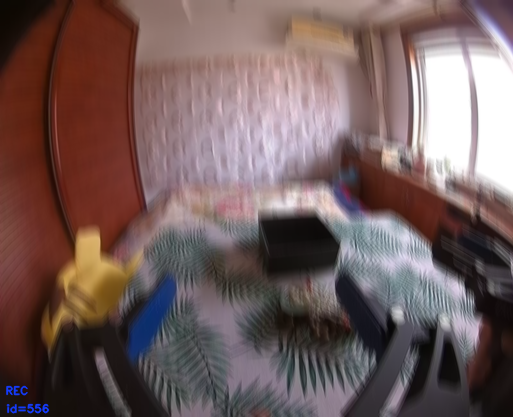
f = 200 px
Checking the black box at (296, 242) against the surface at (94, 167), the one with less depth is the black box at (296, 242).
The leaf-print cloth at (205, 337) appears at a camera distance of 8.7 in.
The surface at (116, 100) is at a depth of 30.7 in.
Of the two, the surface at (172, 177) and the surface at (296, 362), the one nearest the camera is the surface at (296, 362).
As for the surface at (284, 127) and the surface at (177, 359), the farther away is the surface at (284, 127).
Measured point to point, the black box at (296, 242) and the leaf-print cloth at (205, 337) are 10.5 in apart.
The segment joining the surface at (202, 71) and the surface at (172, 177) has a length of 49.8 in.
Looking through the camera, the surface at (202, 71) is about 64.7 in away.
